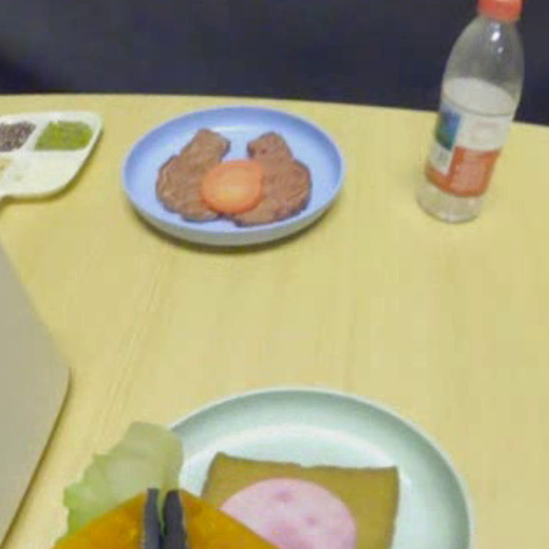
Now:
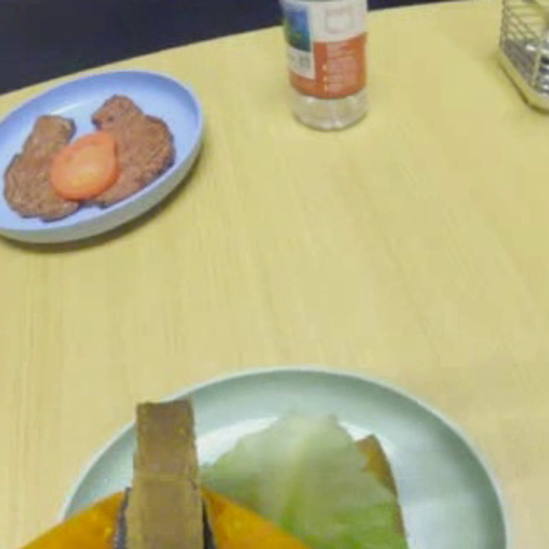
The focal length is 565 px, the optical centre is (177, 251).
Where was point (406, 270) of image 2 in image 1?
[464, 349]
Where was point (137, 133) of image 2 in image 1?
[283, 171]
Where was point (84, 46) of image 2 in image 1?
[251, 74]
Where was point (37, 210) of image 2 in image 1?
[181, 208]
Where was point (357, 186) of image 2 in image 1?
[450, 270]
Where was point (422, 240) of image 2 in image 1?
[485, 329]
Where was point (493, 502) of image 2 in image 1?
[462, 545]
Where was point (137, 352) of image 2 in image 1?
[230, 350]
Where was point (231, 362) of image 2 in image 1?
[306, 380]
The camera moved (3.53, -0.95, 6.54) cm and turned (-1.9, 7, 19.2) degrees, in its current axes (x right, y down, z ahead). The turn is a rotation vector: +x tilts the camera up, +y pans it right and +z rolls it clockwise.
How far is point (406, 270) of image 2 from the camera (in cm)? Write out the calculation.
In image 1: (464, 349)
Lens distortion: too large to triangulate
Estimated depth ≈ 32.8 cm
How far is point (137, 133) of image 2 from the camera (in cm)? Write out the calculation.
In image 1: (283, 171)
Lens distortion: too large to triangulate
Estimated depth ≈ 45.6 cm
